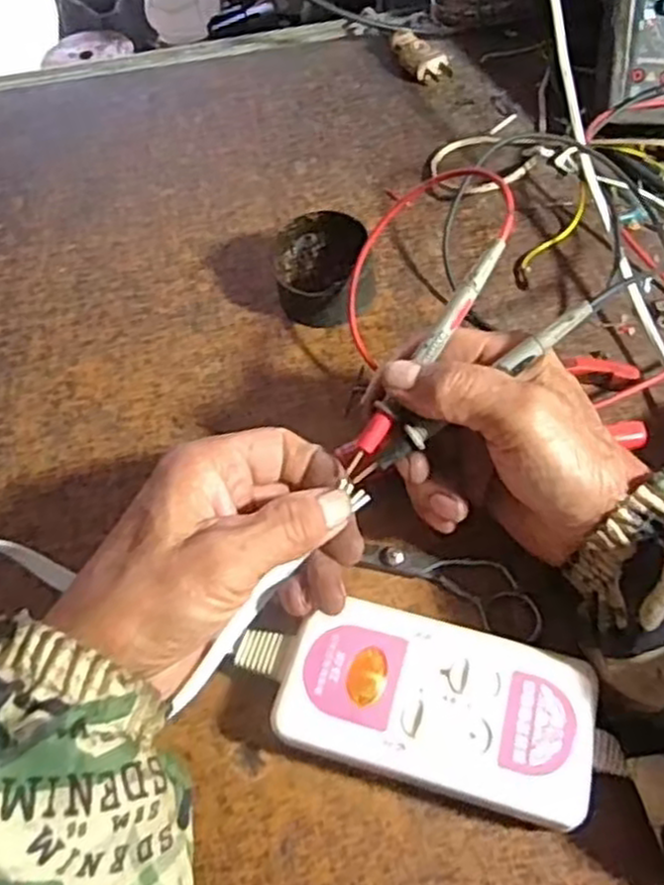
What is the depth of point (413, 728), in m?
0.291
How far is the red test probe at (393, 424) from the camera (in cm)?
32.9
